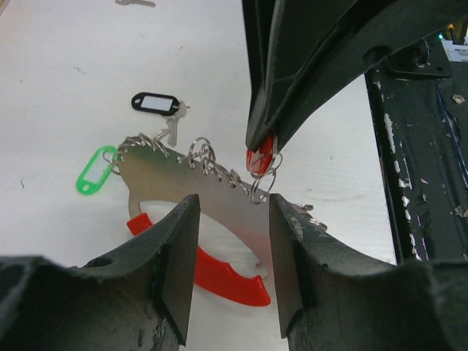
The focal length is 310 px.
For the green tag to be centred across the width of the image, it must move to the right.
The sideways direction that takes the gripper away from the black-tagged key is right.
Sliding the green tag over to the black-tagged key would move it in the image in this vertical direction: up.
